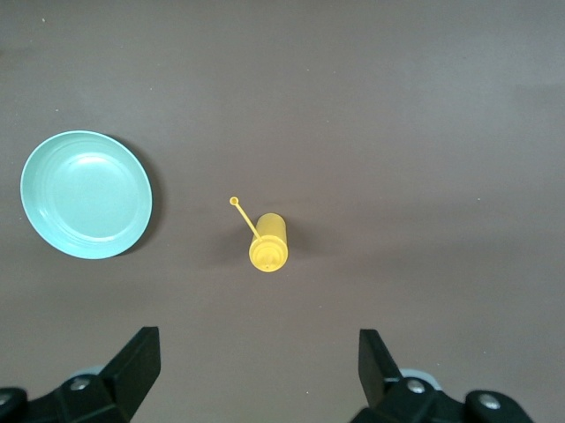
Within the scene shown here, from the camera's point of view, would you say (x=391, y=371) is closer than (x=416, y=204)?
Yes

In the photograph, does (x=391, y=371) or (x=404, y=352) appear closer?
(x=391, y=371)

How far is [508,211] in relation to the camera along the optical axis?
0.560 metres

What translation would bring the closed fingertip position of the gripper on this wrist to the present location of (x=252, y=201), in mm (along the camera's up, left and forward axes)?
(79, 40, 385)

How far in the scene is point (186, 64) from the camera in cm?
50.7

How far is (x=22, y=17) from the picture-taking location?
491 mm

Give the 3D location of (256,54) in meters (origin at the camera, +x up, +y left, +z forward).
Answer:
(0.237, 0.042, 0.505)

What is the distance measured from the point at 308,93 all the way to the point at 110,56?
0.299 metres

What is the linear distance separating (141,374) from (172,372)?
1.789 ft

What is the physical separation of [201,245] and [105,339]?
0.246 meters

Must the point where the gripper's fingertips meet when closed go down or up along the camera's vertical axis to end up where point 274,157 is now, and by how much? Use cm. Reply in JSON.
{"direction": "up", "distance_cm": 14.7}

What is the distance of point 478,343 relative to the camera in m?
0.606

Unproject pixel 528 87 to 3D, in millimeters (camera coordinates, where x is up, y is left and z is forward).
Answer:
(194, -376, 522)

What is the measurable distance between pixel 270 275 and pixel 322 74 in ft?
1.083

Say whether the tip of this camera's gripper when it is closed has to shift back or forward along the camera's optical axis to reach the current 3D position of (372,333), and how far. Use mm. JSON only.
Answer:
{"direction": "back", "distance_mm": 26}

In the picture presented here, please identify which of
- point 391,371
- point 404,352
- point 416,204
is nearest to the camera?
point 391,371

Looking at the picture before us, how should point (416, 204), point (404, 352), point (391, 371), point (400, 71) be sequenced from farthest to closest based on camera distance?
point (404, 352), point (416, 204), point (400, 71), point (391, 371)

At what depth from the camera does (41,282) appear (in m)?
0.570

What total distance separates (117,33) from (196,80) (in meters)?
0.131

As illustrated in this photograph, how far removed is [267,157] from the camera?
535 mm

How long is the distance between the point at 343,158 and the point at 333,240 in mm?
134

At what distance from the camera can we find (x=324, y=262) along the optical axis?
1.875 feet

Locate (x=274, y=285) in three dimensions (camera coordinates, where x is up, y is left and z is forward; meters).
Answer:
(-0.122, 0.018, 0.579)

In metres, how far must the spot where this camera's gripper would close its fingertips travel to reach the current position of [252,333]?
0.459

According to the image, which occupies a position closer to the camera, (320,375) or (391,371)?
(391,371)

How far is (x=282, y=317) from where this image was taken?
1.938 ft

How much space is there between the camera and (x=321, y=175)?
542 mm
